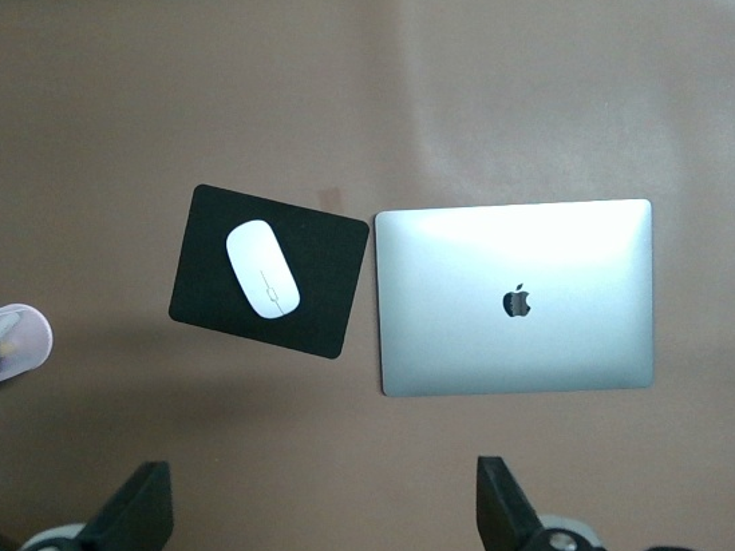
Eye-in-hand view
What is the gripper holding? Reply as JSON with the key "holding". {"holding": null}
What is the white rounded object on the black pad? It is a computer mouse.
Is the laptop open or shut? Shut
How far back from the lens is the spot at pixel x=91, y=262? Approximately 60.2cm
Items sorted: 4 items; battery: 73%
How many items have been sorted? 4 items have been sorted.
